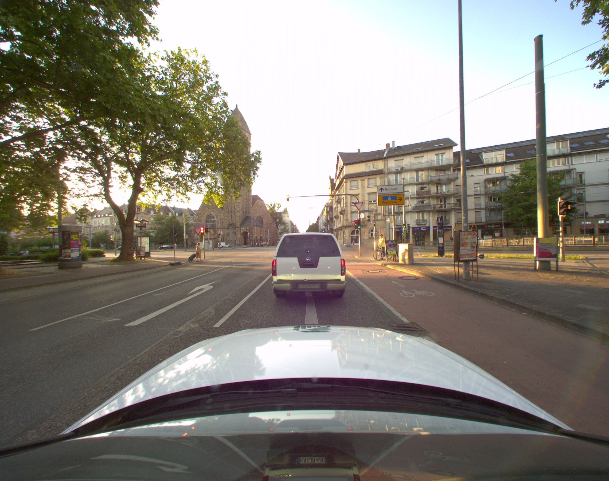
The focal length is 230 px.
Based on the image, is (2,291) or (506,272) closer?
(506,272)

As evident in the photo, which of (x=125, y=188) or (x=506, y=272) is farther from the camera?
(x=125, y=188)

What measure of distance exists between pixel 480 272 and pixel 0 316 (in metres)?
14.1

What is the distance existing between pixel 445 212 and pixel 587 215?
21.3 m

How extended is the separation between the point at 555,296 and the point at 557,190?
53338 mm

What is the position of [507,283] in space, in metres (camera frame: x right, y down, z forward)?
(5.62, 1.24, 6.44)

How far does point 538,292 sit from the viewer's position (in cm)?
535

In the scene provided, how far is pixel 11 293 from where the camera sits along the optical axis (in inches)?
332

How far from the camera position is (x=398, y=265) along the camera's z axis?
1112cm

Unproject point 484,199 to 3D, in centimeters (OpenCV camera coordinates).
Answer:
(3433, -773, 4453)

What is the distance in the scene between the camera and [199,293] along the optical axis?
6927 millimetres

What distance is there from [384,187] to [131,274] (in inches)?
593

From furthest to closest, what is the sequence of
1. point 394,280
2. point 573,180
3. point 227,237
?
point 227,237, point 573,180, point 394,280

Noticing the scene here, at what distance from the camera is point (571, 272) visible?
8.12 metres

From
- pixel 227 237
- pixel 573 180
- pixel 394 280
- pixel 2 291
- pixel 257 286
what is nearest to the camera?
pixel 257 286

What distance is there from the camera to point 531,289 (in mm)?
5593

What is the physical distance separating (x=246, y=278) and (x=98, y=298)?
14.8 feet

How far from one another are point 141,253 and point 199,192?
864cm

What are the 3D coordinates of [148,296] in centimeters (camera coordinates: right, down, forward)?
(-482, 170, 687)

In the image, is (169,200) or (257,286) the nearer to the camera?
(257,286)

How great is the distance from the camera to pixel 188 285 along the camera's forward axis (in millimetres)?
8399

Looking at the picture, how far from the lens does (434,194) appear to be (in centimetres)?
4391

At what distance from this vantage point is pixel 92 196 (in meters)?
23.3
